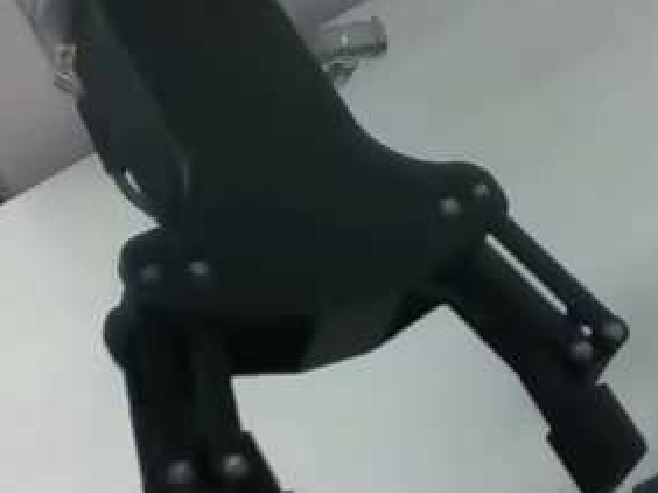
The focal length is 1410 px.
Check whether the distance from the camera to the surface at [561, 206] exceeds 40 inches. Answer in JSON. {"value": false}
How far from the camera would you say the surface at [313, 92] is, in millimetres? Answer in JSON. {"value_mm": 294}
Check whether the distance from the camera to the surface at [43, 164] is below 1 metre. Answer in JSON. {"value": true}
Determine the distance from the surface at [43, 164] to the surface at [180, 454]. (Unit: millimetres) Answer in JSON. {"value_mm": 563}
